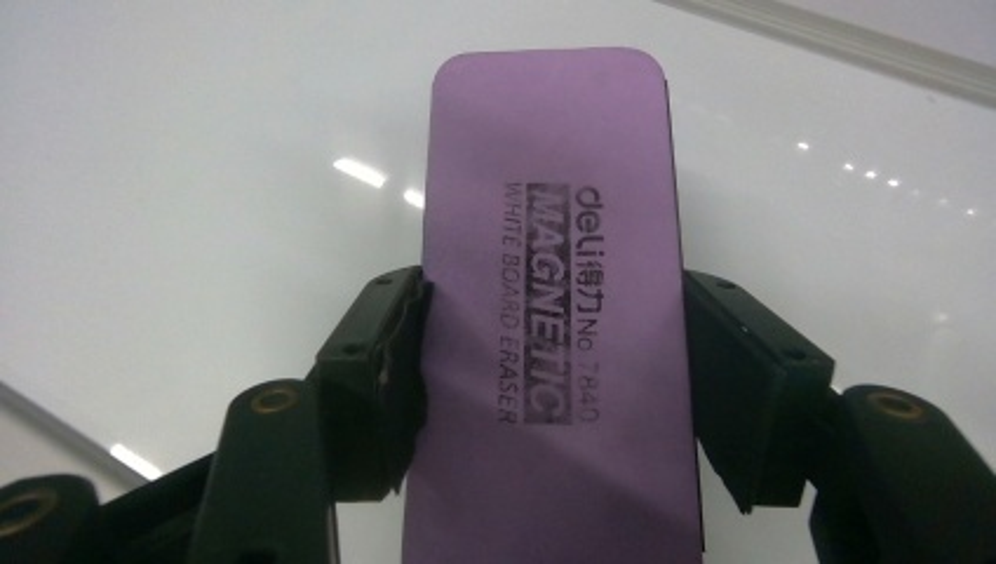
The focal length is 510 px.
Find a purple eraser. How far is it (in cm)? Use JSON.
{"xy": [555, 475], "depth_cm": 7.8}
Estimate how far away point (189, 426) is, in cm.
15.1
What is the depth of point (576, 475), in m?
0.078
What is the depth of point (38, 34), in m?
0.209
